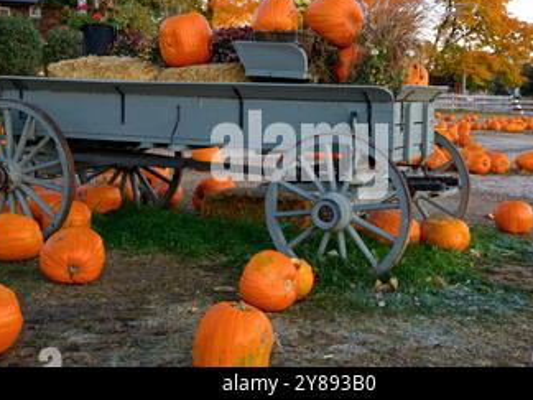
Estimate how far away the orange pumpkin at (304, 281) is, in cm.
430.1
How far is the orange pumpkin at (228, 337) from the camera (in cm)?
311.1
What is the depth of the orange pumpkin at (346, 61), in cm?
504.3
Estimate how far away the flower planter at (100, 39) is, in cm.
659.8
